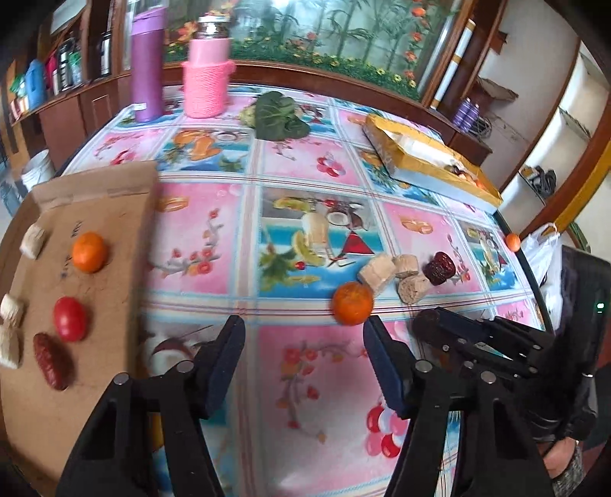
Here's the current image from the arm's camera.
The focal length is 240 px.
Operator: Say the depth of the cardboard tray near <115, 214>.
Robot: The z-distance from the camera to the cardboard tray near <115, 214> is 174 mm.
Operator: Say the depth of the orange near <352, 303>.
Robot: The z-distance from the camera to the orange near <352, 303> is 159 mm.
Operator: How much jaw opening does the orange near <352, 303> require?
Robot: The breadth of the orange near <352, 303> is about 32 mm.
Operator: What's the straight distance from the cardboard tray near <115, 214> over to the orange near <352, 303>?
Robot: The cardboard tray near <115, 214> and the orange near <352, 303> are 234 mm apart.
